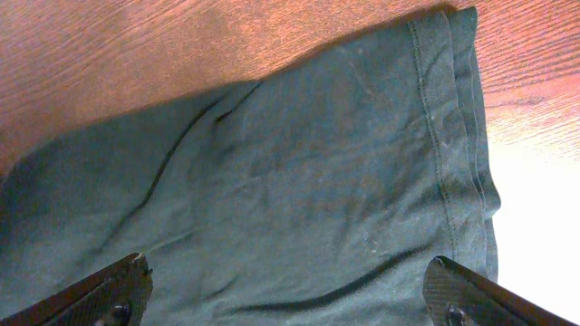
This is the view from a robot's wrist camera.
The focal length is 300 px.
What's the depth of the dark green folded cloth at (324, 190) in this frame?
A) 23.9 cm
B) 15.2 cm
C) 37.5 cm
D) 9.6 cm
A
